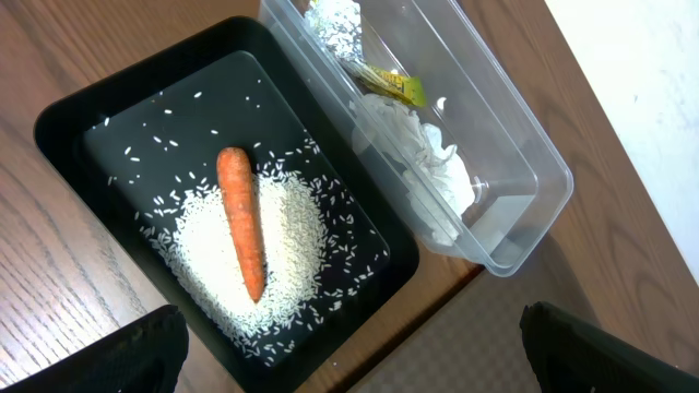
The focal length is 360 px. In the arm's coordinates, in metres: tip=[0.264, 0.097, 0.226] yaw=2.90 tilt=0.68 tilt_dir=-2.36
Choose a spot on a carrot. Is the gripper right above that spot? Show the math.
Carrot: at (243, 223)
Spot straight below the gripper: (248, 262)
Offset right in the image: about -0.007 m
Offset up in the image: about 0.032 m
Image right, in the arm's axes = (cos(yaw), sin(yaw)) = (cos(2.90), sin(2.90)) = (-0.971, 0.239)
Image up, in the arm's axes = (-sin(yaw), cos(yaw)) = (-0.239, -0.971)
Move = offset right * image right + offset up * image up = -0.007 * (-0.971, 0.239) + 0.032 * (-0.239, -0.971) = (-0.001, -0.033) m
Goal = tip + move = (0.264, 0.097) + (-0.001, -0.033) = (0.263, 0.064) m
Distance to move = sqrt((-0.001)^2 + (-0.033)^2) = 0.033 m
Lined up (within 0.02 m)? 0.033 >= 0.02, so no
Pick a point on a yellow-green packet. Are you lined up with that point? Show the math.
Yellow-green packet: at (388, 81)
Spot straight below the gripper: (248, 262)
Offset right in the image: about 0.119 m
Offset up in the image: about 0.170 m
Image right, in the arm's axes = (cos(yaw), sin(yaw)) = (cos(2.90), sin(2.90)) = (-0.971, 0.239)
Image up, in the arm's axes = (-sin(yaw), cos(yaw)) = (-0.239, -0.971)
Move = offset right * image right + offset up * image up = 0.119 * (-0.971, 0.239) + 0.170 * (-0.239, -0.971) = (-0.156, -0.137) m
Goal = tip + move = (0.264, 0.097) + (-0.156, -0.137) = (0.108, -0.040) m
Distance to move = sqrt((-0.156)^2 + (-0.137)^2) = 0.208 m
Lined up (within 0.02 m)? 0.208 >= 0.02, so no
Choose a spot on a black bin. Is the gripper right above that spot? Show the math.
Black bin: at (132, 109)
Spot straight below the gripper: (248, 262)
Offset right in the image: about -0.096 m
Offset up in the image: about 0.124 m
Image right, in the arm's axes = (cos(yaw), sin(yaw)) = (cos(2.90), sin(2.90)) = (-0.971, 0.239)
Image up, in the arm's axes = (-sin(yaw), cos(yaw)) = (-0.239, -0.971)
Move = offset right * image right + offset up * image up = -0.096 * (-0.971, 0.239) + 0.124 * (-0.239, -0.971) = (0.064, -0.143) m
Goal = tip + move = (0.264, 0.097) + (0.064, -0.143) = (0.328, -0.046) m
Distance to move = sqrt(0.064^2 + (-0.143)^2) = 0.157 m
Lined up (within 0.02 m)? 0.157 >= 0.02, so no
